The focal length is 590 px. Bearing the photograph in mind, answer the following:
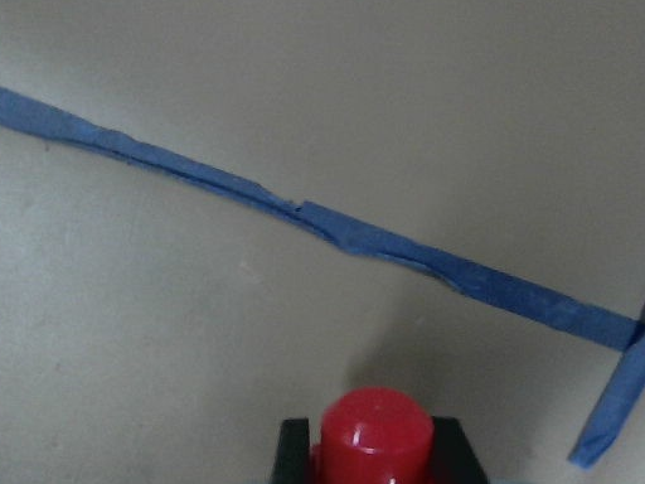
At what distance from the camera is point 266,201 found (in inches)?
6.30

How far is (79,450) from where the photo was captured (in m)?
0.180

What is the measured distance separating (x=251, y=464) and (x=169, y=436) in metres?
0.026

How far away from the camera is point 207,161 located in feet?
0.519

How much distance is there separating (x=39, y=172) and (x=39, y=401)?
0.070 m

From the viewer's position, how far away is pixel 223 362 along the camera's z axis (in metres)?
0.171

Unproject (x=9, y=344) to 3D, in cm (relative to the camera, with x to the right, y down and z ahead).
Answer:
(-9.2, 3.0, 17.3)

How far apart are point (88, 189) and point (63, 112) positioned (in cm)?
2.1

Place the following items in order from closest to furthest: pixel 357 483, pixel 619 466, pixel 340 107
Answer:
pixel 357 483, pixel 340 107, pixel 619 466

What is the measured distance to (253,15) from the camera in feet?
0.489

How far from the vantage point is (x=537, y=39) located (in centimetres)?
14.8

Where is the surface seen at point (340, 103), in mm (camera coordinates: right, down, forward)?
(5, -36, 153)

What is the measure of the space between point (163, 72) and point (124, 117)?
1.6cm

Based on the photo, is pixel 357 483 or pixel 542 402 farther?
pixel 542 402

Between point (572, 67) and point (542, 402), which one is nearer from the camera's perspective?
point (572, 67)

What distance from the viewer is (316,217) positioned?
161 millimetres

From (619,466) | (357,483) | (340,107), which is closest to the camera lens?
(357,483)

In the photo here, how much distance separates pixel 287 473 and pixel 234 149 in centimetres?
8.2

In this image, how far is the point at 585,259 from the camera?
6.32 inches

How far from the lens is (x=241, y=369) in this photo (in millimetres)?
172

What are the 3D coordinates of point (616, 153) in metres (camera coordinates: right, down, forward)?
(0.077, -0.023, 0.154)

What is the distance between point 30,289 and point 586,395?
0.163 metres

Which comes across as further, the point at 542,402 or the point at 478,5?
the point at 542,402
